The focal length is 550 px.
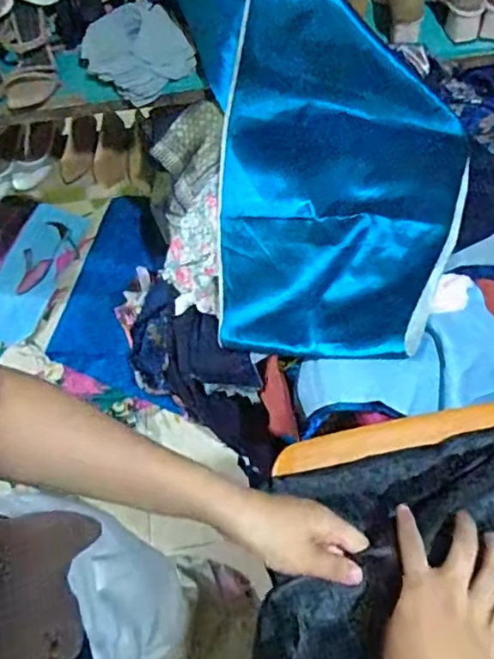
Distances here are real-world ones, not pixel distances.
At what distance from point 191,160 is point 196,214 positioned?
0.339 feet

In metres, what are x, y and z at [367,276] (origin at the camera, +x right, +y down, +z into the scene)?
(0.174, -0.081, 0.782)

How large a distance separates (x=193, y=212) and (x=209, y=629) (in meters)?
0.77

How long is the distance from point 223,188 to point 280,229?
148mm

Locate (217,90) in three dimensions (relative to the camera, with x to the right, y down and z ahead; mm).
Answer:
(-49, -410, 891)

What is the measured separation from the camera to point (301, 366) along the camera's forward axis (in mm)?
853

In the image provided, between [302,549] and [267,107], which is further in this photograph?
[267,107]

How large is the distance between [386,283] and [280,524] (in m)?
0.43

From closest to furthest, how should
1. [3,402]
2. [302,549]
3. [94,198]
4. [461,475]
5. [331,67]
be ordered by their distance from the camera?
[3,402], [302,549], [461,475], [331,67], [94,198]

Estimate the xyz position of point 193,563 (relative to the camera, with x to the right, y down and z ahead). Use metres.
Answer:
(-0.099, 0.436, 1.164)

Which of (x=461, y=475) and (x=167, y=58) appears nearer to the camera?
(x=461, y=475)

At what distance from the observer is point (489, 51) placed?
89.3 centimetres

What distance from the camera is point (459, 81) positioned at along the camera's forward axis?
2.995 feet

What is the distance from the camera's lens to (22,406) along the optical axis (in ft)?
1.27

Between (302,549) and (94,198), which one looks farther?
(94,198)

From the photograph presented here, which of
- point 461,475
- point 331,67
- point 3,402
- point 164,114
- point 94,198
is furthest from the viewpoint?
point 94,198

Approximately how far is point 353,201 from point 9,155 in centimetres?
94.0

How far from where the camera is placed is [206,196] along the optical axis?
0.97 m

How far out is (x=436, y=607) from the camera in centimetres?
41.1

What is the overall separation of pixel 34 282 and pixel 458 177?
1.07 meters

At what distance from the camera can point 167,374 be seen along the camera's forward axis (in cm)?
126.7

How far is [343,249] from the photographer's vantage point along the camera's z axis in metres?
0.82

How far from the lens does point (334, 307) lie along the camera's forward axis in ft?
2.60
